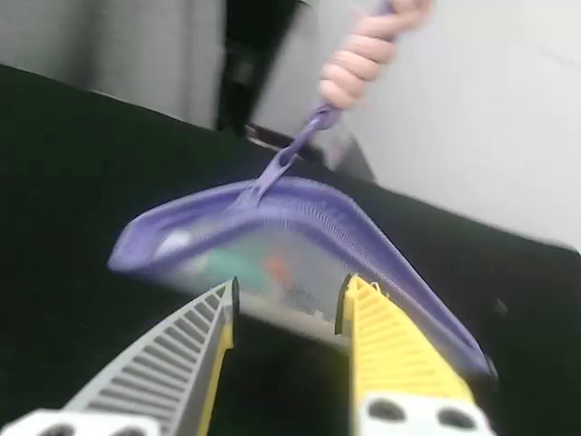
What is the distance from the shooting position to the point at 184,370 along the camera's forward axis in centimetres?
9.1

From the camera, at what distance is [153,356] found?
3.69 inches

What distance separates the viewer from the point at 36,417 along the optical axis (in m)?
0.071

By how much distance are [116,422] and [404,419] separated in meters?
0.050

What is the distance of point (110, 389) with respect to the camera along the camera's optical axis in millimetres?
82

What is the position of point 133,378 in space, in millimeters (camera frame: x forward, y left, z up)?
(86, 33, -34)

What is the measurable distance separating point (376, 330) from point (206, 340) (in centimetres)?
4.3

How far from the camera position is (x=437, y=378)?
0.282 ft

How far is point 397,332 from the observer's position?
10.4 cm

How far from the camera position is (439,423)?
0.240 feet

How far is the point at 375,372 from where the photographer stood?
0.088 meters

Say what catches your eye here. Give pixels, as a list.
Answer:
- pouch [300, 238]

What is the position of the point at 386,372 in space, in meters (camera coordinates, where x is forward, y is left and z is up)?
(0.089, -0.021, -0.034)

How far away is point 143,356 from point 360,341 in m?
0.051
